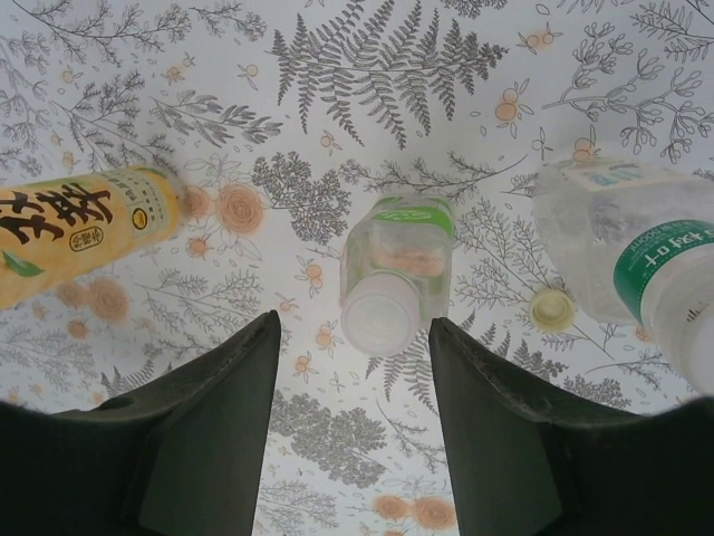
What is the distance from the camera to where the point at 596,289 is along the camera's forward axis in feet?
0.59

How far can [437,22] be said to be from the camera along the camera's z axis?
0.28 metres

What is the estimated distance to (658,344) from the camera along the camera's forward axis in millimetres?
133

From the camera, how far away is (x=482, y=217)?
0.31 metres

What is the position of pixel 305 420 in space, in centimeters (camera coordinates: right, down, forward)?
(-5.0, 14.3, 40.6)

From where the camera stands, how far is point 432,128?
0.30 meters

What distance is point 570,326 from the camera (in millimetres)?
323

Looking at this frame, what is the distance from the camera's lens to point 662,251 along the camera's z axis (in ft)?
0.46

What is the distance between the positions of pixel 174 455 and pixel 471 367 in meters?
0.06

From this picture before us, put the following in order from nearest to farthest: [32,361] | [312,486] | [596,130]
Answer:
[596,130], [312,486], [32,361]

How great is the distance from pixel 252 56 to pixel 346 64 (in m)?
0.07

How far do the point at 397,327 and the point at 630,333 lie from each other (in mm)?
227

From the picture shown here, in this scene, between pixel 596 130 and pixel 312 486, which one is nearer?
pixel 596 130

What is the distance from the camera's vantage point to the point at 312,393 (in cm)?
39.4

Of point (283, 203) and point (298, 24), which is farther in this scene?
point (283, 203)

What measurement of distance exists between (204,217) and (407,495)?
0.31 meters

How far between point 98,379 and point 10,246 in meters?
0.28

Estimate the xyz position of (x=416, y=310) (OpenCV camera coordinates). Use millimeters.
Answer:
(24, 18, 182)

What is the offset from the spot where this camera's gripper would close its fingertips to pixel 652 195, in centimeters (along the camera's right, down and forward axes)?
(11.4, -4.6, 1.7)

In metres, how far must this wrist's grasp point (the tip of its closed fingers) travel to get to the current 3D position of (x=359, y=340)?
0.04

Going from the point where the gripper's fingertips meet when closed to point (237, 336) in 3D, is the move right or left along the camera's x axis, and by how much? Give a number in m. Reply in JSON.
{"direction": "left", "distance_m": 0.031}

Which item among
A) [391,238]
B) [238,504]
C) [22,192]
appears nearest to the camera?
[238,504]

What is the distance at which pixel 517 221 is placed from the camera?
1.011ft

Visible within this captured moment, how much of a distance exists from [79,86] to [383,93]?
0.25 m

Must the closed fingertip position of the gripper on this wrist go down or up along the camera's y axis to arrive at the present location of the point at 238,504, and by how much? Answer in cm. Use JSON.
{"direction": "down", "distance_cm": 3.4}

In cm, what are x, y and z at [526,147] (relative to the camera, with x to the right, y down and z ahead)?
(11.2, -7.9, 29.2)

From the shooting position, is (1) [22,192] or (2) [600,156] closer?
(1) [22,192]
